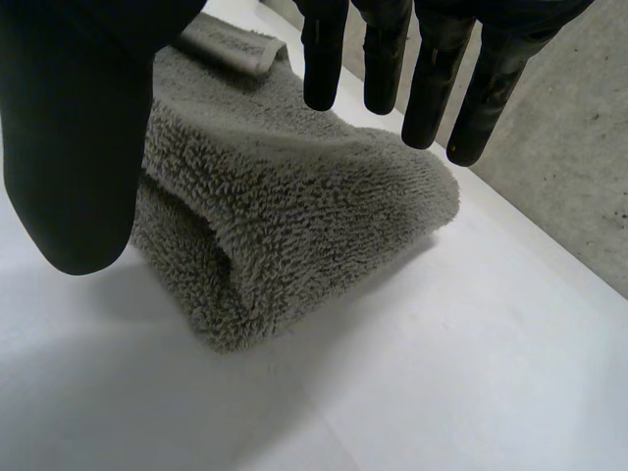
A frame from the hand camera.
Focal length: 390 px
distance the spot at [207, 377] and the spot at [466, 229]
In cm, please. Leave out the unit. 29.3
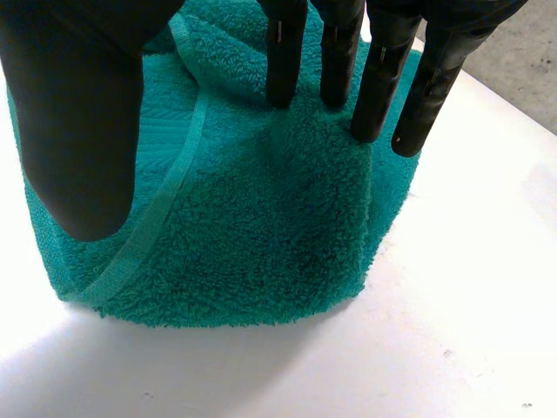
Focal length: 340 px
distance the spot at [372, 319] and the spot at [455, 223]
In cm, please. Leave out the unit. 12.9
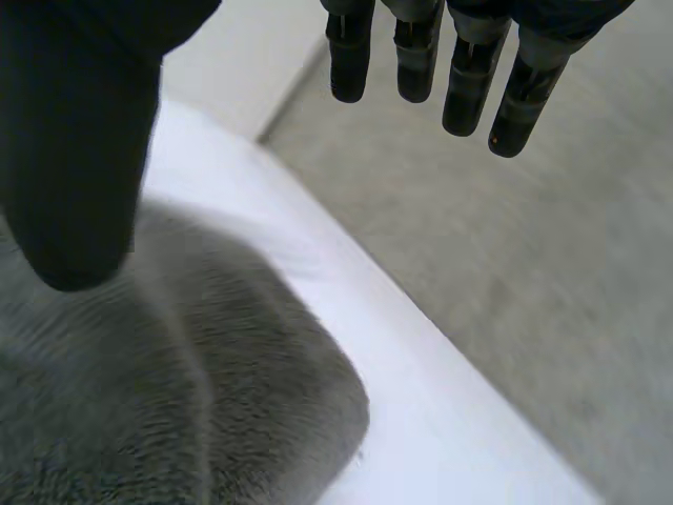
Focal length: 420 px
distance the spot at [523, 453] and the spot at [639, 265]
In cm, please. Leave out the unit. 28.4
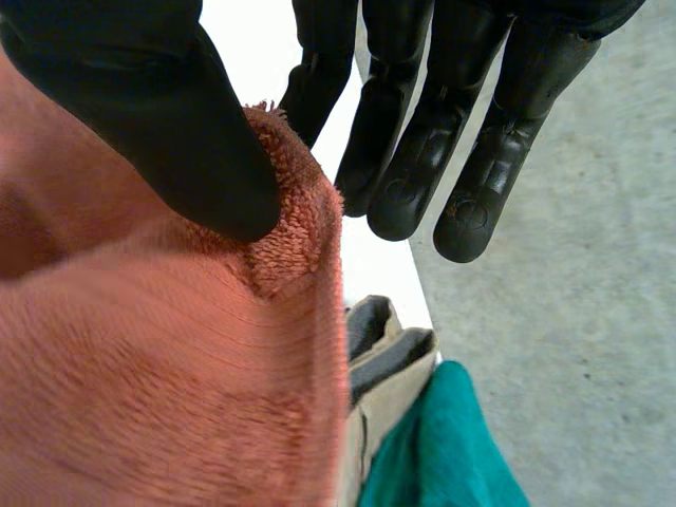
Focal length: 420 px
distance the spot at [586, 163] and the spot at [558, 332]
In cm, please. Leave out the unit. 24.3
